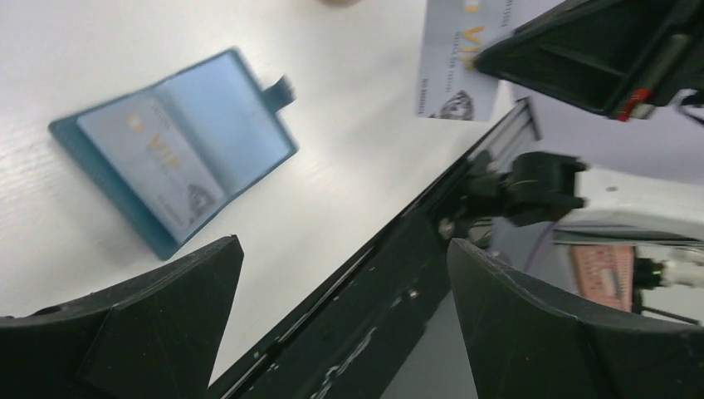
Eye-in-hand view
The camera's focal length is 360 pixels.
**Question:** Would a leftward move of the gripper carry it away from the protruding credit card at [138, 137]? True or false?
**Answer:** False.

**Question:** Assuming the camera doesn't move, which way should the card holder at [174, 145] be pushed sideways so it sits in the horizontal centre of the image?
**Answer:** right

